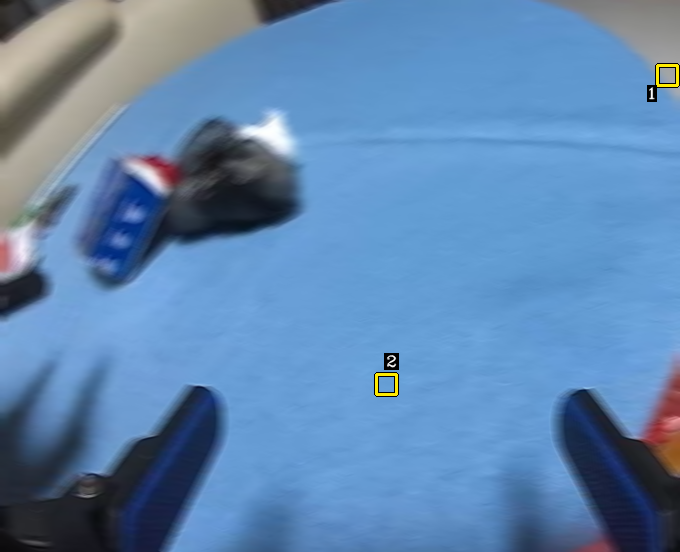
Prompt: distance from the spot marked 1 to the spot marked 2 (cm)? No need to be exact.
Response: 167 centimetres

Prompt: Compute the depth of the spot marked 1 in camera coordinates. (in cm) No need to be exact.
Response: 119 centimetres

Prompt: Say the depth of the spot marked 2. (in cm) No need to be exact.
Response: 21 centimetres

